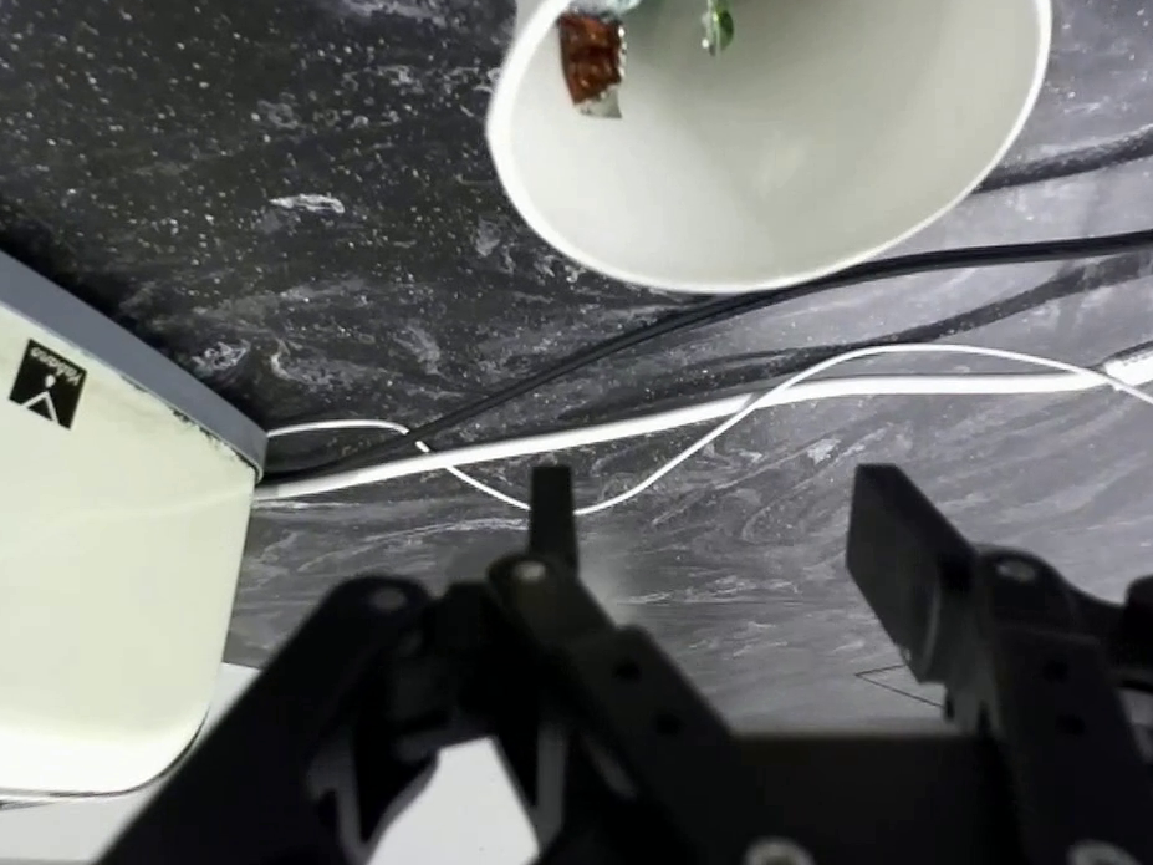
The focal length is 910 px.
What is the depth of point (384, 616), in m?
0.112
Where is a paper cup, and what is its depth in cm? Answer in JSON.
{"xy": [775, 207], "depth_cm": 18.3}
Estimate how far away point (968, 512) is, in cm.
60.8
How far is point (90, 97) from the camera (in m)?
0.271
